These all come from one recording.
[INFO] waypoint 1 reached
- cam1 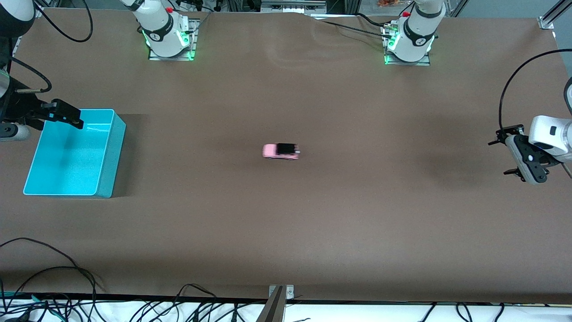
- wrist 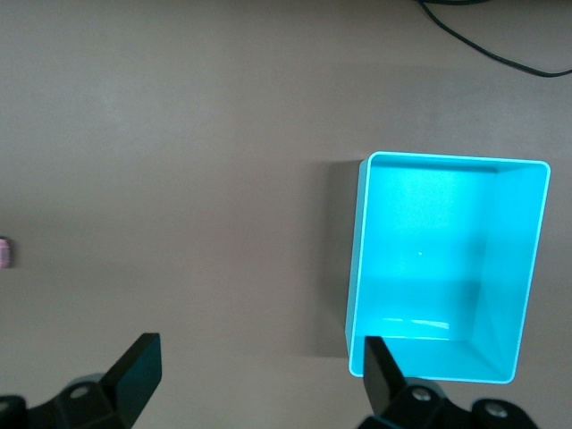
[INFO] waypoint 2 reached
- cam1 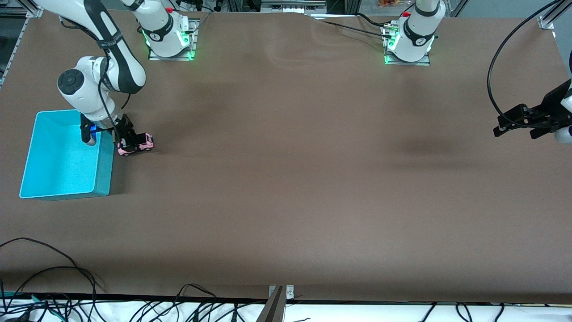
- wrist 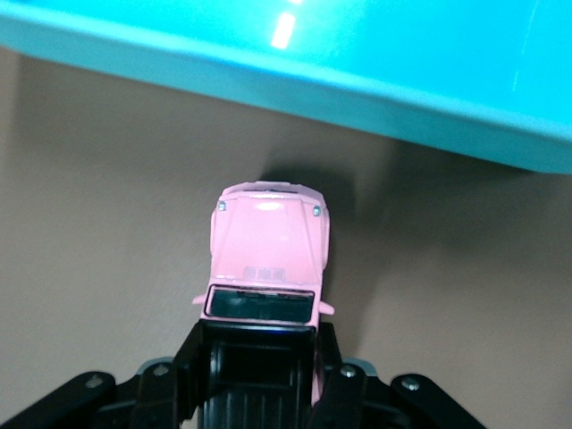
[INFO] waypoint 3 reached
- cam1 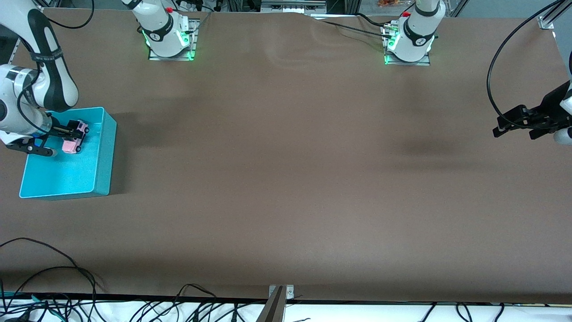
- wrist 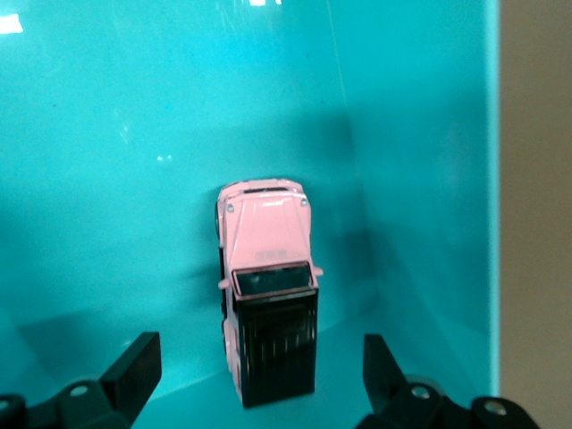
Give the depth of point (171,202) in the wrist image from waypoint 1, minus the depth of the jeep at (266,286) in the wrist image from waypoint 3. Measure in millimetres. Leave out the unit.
378
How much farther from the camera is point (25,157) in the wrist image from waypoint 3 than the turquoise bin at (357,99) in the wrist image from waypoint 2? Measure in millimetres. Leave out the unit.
52
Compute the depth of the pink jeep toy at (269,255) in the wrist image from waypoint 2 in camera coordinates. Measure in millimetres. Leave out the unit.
145
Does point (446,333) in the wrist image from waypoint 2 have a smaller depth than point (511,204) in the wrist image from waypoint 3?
Yes
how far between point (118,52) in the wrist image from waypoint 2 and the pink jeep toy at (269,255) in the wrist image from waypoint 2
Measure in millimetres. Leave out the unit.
94
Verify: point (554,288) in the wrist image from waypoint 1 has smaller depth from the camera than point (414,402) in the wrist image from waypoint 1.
No
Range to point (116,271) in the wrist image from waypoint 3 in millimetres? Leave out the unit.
194
